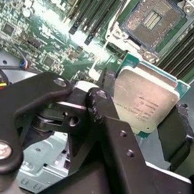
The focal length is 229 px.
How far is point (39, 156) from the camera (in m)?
0.284
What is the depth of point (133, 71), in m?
0.134
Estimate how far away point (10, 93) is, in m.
0.083
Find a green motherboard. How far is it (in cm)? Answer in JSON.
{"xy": [45, 38], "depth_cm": 28.0}
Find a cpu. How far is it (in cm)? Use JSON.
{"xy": [145, 103], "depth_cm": 14.8}
